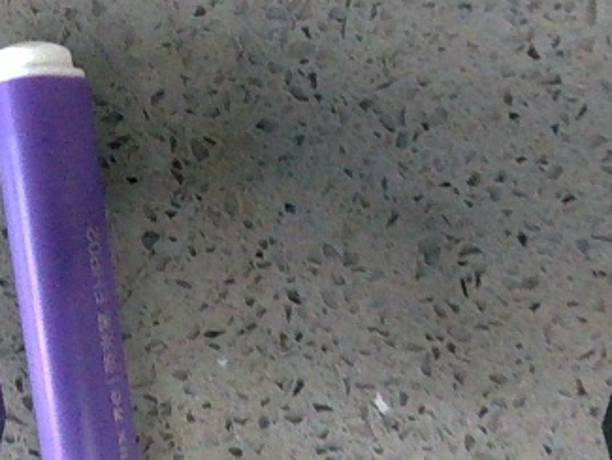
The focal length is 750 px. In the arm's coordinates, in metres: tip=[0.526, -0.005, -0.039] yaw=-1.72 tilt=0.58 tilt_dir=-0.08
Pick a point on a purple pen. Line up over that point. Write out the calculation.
Purple pen: at (40, 100)
Where the gripper would land: (281, 369)
Gap right in the picture ≈ -0.039 m
Gap up in the picture ≈ 0.042 m
Picture right, in the arm's axes = (cos(yaw), sin(yaw)) = (cos(-1.72), sin(-1.72)) = (-0.149, -0.989)
Picture up, in the arm's axes = (-sin(yaw), cos(yaw)) = (0.989, -0.149)
Move = gap right · picture right + gap up · picture up = -0.039 · (-0.149, -0.989) + 0.042 · (0.989, -0.149) = (0.047, 0.032) m
Target = tip + move = (0.526, -0.005) + (0.047, 0.032) = (0.573, 0.027) m
Distance to move = √(0.047² + 0.032²) = 0.057 m
Lined up before moving (within 0.02 m)? 0.057 ≥ 0.02, so no
